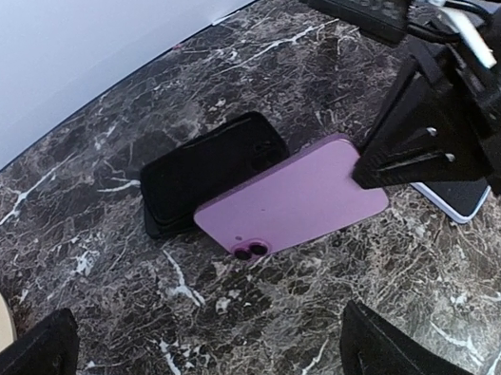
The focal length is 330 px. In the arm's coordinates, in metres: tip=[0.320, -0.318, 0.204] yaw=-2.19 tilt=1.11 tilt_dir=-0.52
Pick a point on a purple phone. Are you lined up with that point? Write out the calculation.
Purple phone: pixel (291, 198)
Going straight down, the gripper lands at: (255, 360)
Offset right in the picture ≈ 0.039 m
Offset up in the picture ≈ 0.100 m
Picture right, in the arm's axes = (cos(yaw), sin(yaw)) = (cos(-2.19), sin(-2.19)) = (-0.580, -0.814)
Picture up, in the arm's axes = (-sin(yaw), cos(yaw)) = (0.814, -0.580)
Move = offset right * picture right + offset up * picture up = 0.039 * (-0.580, -0.814) + 0.100 * (0.814, -0.580) = (0.059, -0.090) m
New position = tip + move = (0.320, -0.318) + (0.059, -0.090) = (0.379, -0.408) m
Distance to move = sqrt(0.059^2 + (-0.090)^2) = 0.108 m
Lined up (within 0.02 m)? 0.108 >= 0.02, so no
